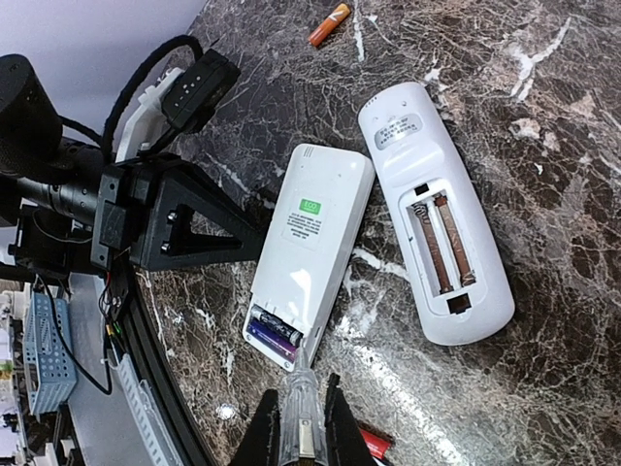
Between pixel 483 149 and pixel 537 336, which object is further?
pixel 483 149

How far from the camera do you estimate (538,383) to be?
115 mm

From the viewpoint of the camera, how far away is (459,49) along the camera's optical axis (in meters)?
0.165

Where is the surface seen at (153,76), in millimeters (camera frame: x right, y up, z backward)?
(-239, 255, -462)

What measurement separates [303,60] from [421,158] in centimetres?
15.4

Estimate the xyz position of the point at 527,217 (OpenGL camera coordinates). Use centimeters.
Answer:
(10.8, 0.7, -13.3)

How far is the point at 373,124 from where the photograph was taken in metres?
0.173

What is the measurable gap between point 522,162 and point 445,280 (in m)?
0.072

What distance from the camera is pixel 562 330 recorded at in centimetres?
11.4

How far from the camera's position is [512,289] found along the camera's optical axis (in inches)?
5.22

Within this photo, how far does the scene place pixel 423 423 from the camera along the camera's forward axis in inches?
5.74

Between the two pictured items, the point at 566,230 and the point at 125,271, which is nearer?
the point at 566,230

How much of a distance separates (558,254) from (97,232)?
242mm

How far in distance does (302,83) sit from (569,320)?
0.777 ft

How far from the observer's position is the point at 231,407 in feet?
0.768

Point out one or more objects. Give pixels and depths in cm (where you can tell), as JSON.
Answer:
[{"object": "clear plastic pick", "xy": [301, 386]}, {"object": "white green-stickered remote", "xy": [313, 242], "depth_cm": 18.9}, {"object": "bluish-purple battery", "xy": [272, 338], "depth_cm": 20.2}]

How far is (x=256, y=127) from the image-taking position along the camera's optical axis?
10.55 inches

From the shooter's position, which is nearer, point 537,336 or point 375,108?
point 537,336
